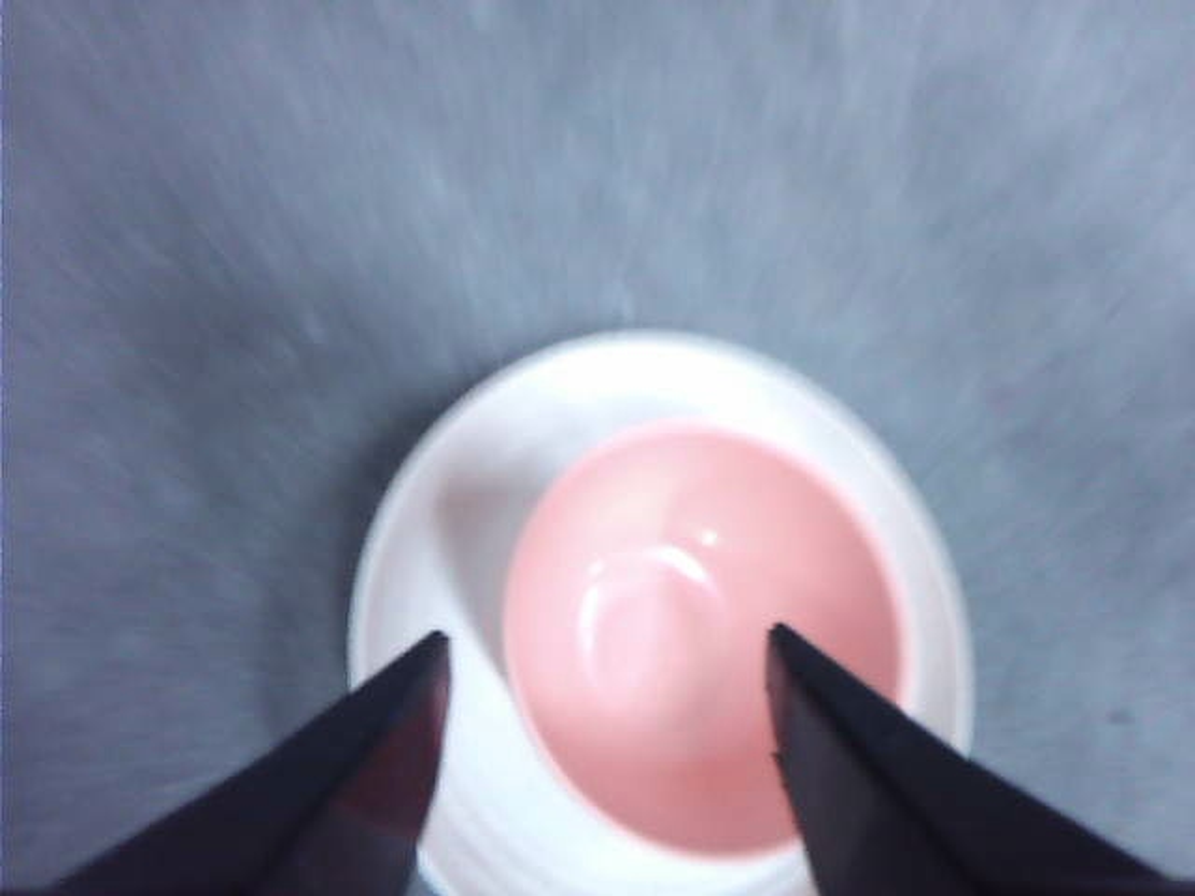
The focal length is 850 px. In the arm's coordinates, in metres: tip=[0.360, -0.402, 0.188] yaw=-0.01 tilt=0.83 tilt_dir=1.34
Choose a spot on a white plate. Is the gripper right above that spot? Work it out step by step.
White plate: pixel (508, 831)
Going straight down, the gripper lands at: (499, 760)
Gap right in the image ≈ 0.003 m
Gap up in the image ≈ -0.020 m
Image right, in the arm's axes = (cos(yaw), sin(yaw)) = (cos(-0.01), sin(-0.01)) = (1.000, -0.010)
Image up, in the arm's axes = (-sin(yaw), cos(yaw)) = (0.010, 1.000)
Move = gap right · image right + gap up · image up = 0.003 · (1.000, -0.010) + (-0.020) · (0.010, 1.000) = (0.003, -0.020) m
Goal = tip + move = (0.360, -0.402) + (0.003, -0.020) = (0.363, -0.422) m
Length of the move = √(0.003² + (-0.020)²) = 0.02022 m
Lined up (within 0.02 m)? 0.02022 ≥ 0.02, so no
